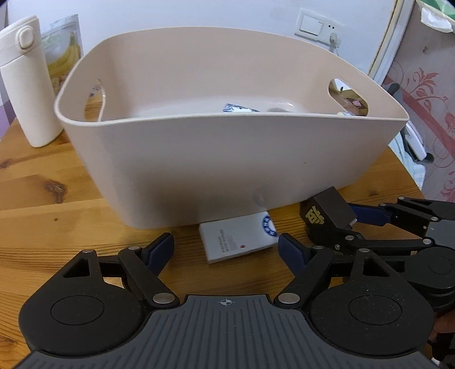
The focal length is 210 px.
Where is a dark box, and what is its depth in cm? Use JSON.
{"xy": [327, 213], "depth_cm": 16.3}
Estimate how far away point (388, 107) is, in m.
0.173
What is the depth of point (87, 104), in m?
0.278
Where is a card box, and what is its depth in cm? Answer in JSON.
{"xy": [239, 236], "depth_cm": 16.3}
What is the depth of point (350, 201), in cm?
22.2
